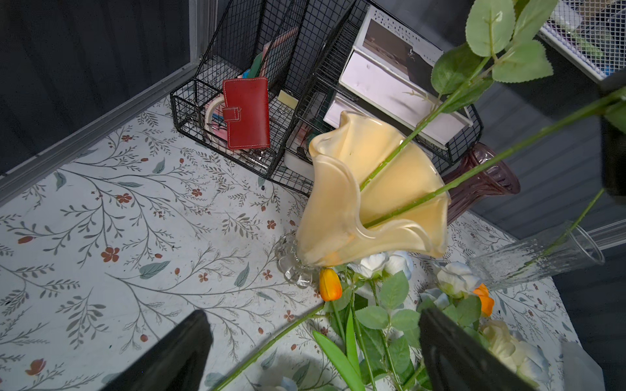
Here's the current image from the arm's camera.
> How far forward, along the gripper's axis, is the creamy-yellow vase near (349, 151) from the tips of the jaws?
About 180 millimetres.
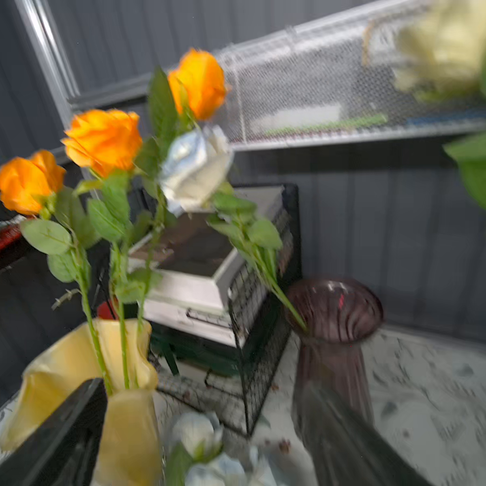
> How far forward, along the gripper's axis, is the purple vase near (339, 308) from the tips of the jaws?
About 184 millimetres.
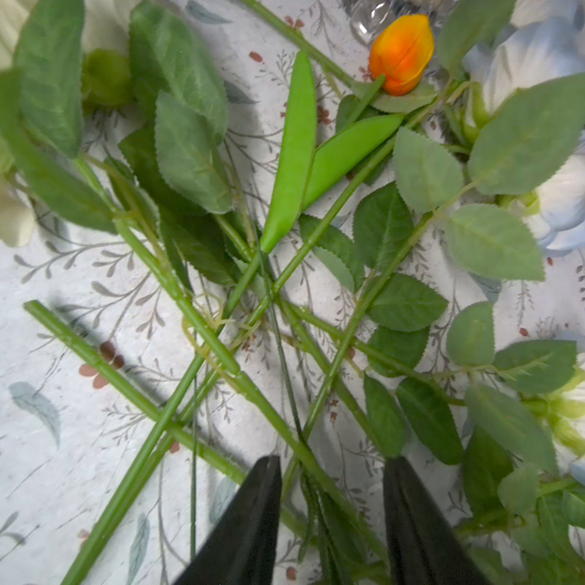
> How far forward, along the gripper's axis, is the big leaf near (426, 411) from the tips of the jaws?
About 75 millimetres.
